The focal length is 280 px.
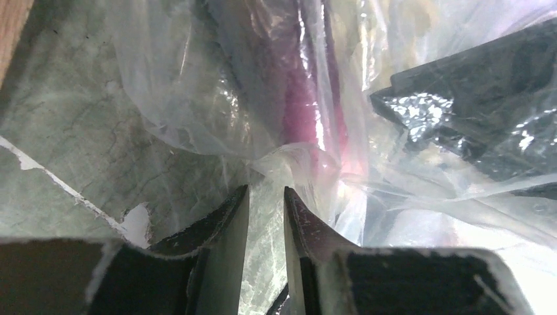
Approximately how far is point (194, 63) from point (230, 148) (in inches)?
1.68

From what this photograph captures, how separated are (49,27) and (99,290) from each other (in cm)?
8.5

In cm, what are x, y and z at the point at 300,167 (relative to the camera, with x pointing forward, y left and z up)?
(16.7, -1.3, -0.5)

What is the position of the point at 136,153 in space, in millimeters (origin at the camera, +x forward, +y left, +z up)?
(107, 53, 2)

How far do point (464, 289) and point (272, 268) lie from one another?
173 millimetres

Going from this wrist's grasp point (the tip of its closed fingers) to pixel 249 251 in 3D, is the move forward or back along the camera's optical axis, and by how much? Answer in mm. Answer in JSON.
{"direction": "forward", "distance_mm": 20}

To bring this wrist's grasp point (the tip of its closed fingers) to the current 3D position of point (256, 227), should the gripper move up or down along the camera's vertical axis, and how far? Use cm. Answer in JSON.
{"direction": "down", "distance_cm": 2.3}

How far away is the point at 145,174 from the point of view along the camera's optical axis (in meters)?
0.112

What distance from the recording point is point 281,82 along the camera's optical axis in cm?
14.1

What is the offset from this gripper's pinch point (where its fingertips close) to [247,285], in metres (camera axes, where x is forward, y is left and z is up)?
(0.027, 0.013, -0.062)

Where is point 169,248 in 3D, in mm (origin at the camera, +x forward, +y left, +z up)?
(70, 27, -22)

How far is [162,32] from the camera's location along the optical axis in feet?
0.337

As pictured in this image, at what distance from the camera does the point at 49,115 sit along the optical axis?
3.35 inches

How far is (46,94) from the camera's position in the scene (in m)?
0.084

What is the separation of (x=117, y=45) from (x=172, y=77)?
0.85 inches

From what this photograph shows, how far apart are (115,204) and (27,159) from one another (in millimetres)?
31

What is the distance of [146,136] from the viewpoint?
0.355 feet

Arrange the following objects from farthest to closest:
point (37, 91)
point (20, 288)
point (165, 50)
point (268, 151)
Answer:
point (268, 151), point (165, 50), point (37, 91), point (20, 288)

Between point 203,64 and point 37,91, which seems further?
point 203,64

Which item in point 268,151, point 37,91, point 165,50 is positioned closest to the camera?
point 37,91

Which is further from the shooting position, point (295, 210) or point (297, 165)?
point (297, 165)

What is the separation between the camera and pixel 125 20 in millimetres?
93

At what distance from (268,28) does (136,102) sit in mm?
67

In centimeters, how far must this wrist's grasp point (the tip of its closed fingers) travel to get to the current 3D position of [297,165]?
2.9

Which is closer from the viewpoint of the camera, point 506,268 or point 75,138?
point 506,268

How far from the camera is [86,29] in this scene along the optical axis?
86 mm

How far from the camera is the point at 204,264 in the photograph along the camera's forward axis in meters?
0.063
